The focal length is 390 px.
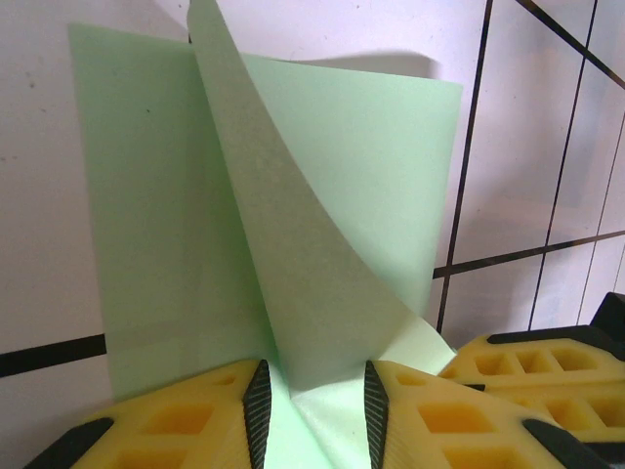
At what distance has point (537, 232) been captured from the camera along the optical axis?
0.194 metres

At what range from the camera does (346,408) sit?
0.368 ft

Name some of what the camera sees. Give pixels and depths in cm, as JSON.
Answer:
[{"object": "paper", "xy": [322, 245], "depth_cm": 9.3}]

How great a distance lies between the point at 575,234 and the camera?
23.9cm

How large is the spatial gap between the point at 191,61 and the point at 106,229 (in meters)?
0.033

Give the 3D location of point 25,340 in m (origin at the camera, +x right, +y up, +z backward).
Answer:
(-0.045, -0.016, -0.060)

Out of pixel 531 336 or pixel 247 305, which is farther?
pixel 531 336

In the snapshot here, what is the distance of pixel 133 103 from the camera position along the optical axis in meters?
0.064

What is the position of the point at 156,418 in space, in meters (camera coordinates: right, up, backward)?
(-0.027, -0.032, -0.067)

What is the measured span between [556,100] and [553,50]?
0.075 ft

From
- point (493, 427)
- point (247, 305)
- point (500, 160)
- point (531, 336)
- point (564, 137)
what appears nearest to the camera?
point (493, 427)

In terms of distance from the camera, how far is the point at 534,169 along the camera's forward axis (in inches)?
6.96

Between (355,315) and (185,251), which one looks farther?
(355,315)

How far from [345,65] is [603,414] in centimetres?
11.5

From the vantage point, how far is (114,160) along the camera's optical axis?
2.51 inches

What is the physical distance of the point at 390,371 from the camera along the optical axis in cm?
8.2

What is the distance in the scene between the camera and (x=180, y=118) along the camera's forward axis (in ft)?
0.227
